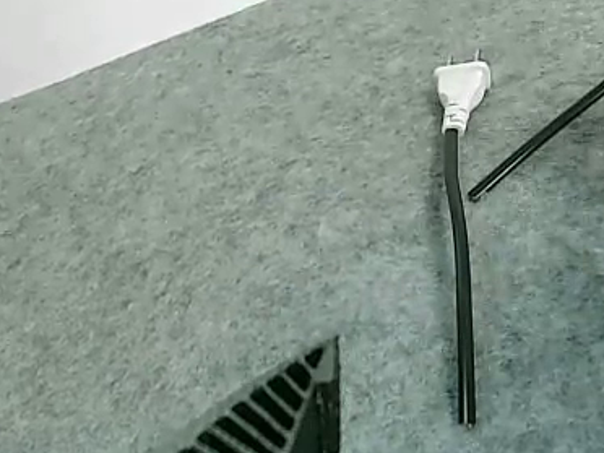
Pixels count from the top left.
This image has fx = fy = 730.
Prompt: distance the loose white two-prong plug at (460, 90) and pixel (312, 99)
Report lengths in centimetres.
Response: 7.9 centimeters

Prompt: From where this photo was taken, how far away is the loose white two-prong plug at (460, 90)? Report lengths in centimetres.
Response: 30.4 centimeters

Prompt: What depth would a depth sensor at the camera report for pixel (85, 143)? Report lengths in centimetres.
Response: 39.5 centimeters

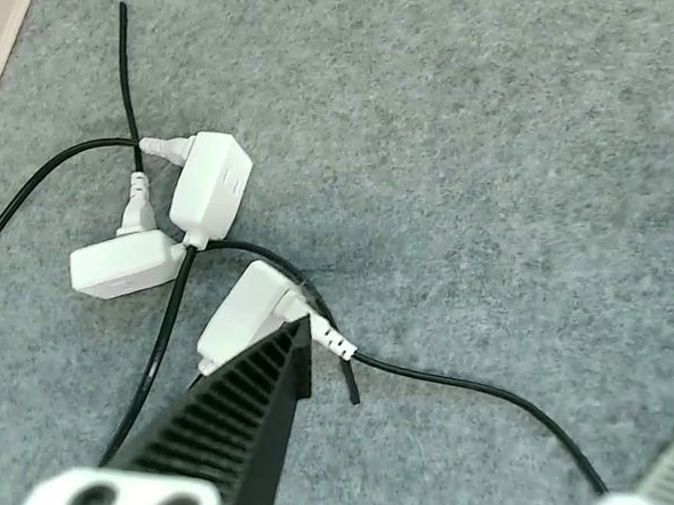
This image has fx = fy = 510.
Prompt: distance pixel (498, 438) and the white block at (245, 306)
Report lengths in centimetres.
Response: 11.9 centimeters

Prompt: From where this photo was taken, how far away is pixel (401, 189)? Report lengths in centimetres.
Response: 24.8 centimeters

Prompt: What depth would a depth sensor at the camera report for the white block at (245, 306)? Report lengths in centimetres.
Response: 22.4 centimeters

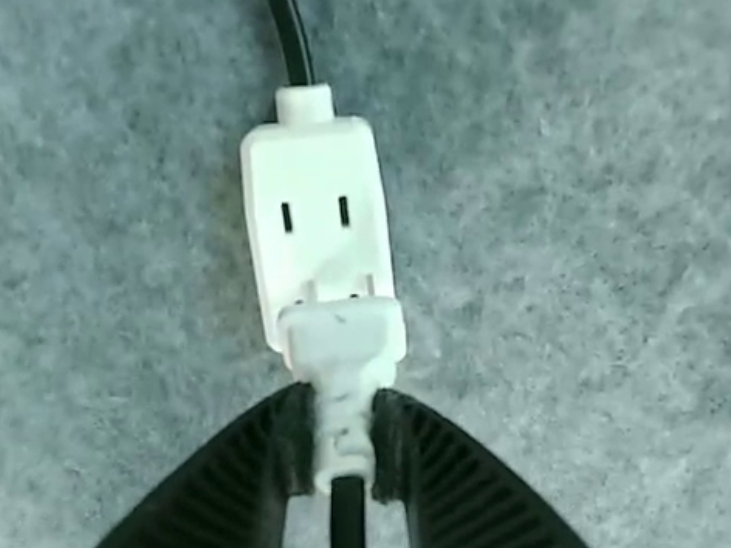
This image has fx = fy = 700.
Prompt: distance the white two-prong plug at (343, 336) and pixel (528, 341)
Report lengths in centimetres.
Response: 6.1 centimeters

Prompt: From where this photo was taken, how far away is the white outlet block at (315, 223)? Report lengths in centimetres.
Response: 14.3 centimeters

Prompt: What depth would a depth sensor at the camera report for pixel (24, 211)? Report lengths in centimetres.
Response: 16.0 centimeters

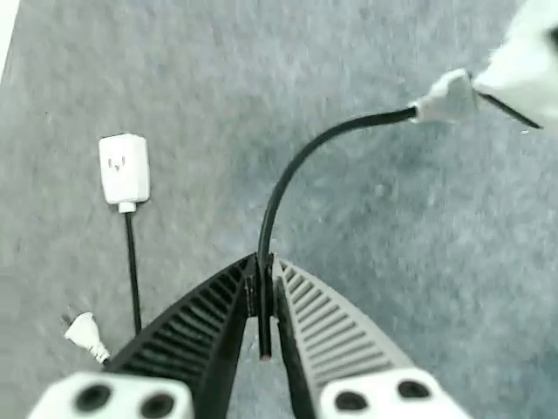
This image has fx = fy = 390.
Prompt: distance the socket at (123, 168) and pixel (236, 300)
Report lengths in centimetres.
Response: 21.0 centimeters

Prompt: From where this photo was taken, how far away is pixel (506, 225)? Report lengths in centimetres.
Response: 22.8 centimeters

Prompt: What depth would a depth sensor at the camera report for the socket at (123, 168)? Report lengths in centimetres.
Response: 28.4 centimeters

